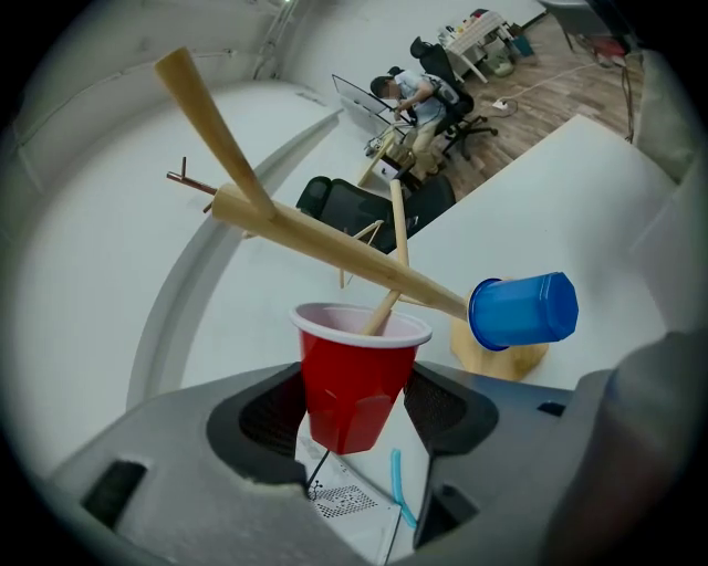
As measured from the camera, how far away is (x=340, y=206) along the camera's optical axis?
3.631 feet

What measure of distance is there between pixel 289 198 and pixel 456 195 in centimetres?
142.1

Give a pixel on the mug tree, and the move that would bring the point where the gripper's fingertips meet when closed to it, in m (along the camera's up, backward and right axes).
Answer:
(332, 248), offset (0.071, 0.023, -0.019)

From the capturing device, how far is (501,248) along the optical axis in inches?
9.01

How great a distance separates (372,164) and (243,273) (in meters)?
1.448

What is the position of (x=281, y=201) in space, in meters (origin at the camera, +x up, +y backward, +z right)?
(0.539, -1.015, -0.489)

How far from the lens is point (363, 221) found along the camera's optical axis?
1.119 m

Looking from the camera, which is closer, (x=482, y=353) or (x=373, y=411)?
(x=373, y=411)

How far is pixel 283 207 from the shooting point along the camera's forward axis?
0.077 m

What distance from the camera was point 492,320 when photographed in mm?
115

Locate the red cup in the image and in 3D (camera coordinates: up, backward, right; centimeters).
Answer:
(357, 380), at (-4.0, -6.0, 0.2)

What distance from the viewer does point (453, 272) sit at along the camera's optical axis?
0.310 meters

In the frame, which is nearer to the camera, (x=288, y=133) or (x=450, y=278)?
(x=450, y=278)

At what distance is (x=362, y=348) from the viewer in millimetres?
55

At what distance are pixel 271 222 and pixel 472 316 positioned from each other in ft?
0.573

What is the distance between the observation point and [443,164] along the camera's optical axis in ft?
4.967

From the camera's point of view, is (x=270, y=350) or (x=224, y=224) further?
(x=224, y=224)

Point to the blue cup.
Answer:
(524,311)

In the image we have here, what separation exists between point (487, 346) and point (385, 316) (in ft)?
0.374

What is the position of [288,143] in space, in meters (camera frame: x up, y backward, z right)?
(1.165, -1.113, -0.553)
